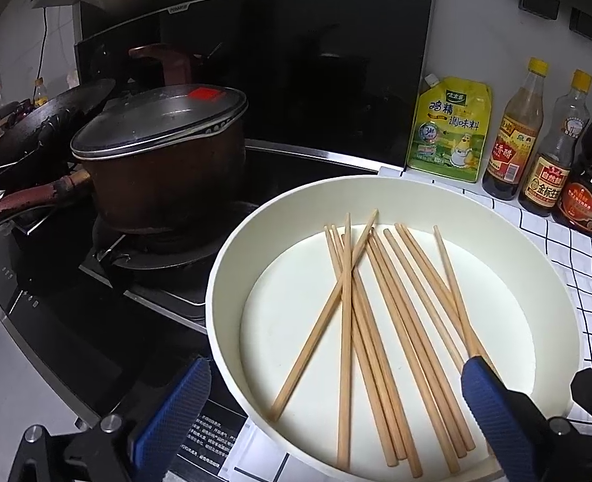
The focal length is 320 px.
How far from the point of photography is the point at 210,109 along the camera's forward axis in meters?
0.259

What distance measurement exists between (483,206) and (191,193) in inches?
11.16

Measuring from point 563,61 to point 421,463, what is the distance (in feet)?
1.906

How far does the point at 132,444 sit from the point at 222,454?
0.165 metres

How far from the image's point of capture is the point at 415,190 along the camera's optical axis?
31.4cm

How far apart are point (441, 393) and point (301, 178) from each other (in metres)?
0.377

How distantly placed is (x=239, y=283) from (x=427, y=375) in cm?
16.6

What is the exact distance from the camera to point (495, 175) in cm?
42.9

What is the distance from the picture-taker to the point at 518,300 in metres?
0.252

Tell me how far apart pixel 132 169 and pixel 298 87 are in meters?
0.338

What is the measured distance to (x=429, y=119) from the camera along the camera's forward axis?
467mm

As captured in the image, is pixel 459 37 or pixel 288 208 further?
pixel 459 37

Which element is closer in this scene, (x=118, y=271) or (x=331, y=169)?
(x=118, y=271)

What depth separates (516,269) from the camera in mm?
256

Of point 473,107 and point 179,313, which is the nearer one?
point 179,313

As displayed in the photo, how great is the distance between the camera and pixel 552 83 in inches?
13.38

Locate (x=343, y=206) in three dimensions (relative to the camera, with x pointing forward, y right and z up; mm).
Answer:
(327, 49, 36)

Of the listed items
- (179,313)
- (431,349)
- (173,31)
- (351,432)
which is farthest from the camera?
(173,31)

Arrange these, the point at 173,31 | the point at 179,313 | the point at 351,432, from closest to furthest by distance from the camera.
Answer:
the point at 351,432 → the point at 179,313 → the point at 173,31

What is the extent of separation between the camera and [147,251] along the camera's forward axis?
0.299m

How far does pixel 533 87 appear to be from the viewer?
0.329 m

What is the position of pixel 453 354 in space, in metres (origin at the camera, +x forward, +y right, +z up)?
(0.218, 0.124, -0.089)

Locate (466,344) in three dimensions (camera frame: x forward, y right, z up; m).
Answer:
(0.223, 0.139, -0.084)
